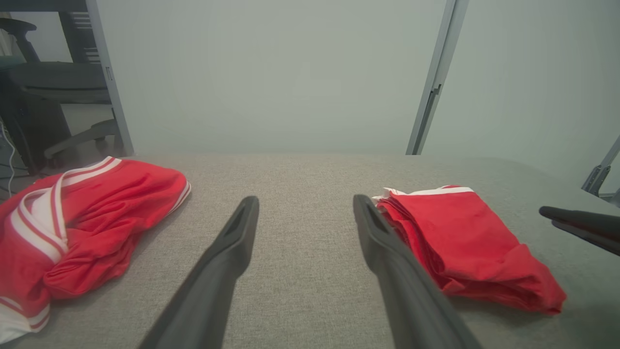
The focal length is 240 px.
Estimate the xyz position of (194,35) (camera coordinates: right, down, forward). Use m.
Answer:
(-0.312, -0.406, 0.632)

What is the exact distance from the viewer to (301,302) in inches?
8.42

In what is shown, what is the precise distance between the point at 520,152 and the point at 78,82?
6.058 feet

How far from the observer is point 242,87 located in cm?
71.4

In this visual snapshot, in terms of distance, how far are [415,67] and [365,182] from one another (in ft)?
1.843

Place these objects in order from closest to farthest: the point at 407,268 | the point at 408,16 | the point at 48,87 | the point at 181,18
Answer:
the point at 407,268 < the point at 181,18 < the point at 408,16 < the point at 48,87

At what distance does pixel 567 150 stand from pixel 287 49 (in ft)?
4.138

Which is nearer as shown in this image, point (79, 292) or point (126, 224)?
point (79, 292)

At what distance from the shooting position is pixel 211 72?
2.239ft

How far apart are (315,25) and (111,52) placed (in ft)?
1.852

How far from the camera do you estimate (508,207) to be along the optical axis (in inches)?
14.30

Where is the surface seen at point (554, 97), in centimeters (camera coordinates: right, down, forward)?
(92.5, -33.3, 85.5)

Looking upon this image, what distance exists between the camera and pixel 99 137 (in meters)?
1.243

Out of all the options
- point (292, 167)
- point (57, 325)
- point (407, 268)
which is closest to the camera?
point (407, 268)

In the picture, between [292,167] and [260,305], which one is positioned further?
[292,167]

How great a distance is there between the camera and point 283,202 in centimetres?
33.1

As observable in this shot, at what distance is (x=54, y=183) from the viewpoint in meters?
0.231

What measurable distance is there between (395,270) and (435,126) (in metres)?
0.936

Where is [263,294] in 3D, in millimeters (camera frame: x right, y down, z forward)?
(-42, 100, 217)

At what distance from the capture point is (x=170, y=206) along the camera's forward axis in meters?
0.275

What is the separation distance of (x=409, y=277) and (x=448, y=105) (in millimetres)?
942

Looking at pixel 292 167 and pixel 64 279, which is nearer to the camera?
pixel 64 279

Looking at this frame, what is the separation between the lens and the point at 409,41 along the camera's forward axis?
70.9cm
